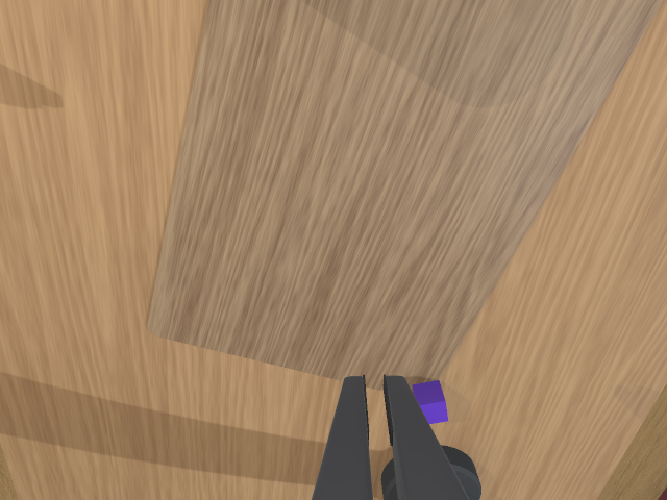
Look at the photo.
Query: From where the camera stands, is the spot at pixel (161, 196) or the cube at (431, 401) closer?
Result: The spot at pixel (161, 196)
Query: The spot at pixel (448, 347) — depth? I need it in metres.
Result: 0.366 metres
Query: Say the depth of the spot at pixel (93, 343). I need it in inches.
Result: 14.2 inches
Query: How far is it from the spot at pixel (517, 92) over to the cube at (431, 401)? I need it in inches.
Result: 9.1 inches
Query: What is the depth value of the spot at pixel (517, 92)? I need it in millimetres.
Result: 276 millimetres
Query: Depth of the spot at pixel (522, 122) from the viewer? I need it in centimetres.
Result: 28.4 centimetres
